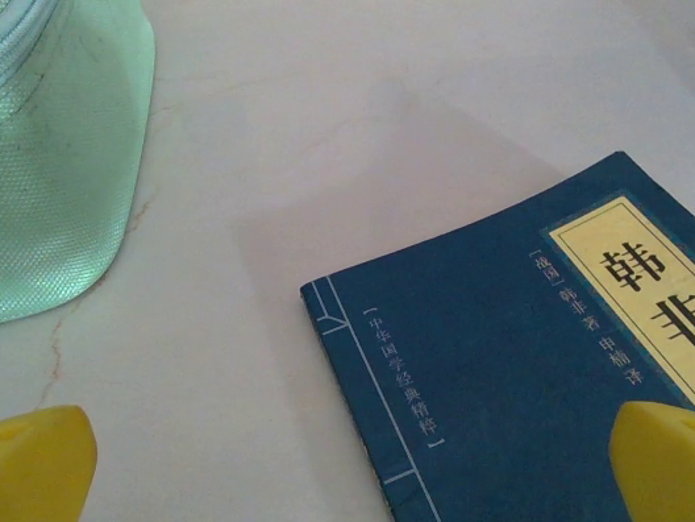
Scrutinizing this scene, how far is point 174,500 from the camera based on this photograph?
14.6 centimetres

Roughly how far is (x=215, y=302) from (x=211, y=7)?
24.0 centimetres

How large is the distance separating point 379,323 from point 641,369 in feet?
0.253

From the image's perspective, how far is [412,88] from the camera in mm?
262

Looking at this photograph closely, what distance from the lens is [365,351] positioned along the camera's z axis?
0.163 meters

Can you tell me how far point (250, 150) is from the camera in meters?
0.238

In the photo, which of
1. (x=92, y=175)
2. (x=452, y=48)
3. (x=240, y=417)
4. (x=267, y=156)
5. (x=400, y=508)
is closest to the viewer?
(x=400, y=508)

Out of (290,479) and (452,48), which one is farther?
(452,48)

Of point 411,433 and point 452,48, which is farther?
point 452,48

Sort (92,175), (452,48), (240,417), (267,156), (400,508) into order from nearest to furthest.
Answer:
(400,508) < (240,417) < (92,175) < (267,156) < (452,48)

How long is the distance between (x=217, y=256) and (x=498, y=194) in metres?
0.115

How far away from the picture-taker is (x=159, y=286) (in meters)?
0.192

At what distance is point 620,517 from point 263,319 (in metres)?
0.117

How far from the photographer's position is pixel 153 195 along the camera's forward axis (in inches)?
8.80

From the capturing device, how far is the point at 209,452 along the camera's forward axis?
0.154 meters

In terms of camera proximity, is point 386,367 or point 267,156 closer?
point 386,367

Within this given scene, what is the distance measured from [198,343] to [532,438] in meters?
0.109

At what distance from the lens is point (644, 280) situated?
0.538ft

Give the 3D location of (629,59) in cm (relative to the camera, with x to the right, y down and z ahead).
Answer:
(14.9, -10.6, 26.8)

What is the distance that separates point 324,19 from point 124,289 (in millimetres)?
214

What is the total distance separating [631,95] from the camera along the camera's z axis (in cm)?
24.8

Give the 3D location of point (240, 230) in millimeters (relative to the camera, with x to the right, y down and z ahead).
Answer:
(-43, -13, 208)

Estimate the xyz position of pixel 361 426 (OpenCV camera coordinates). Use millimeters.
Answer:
(4, 47, 150)
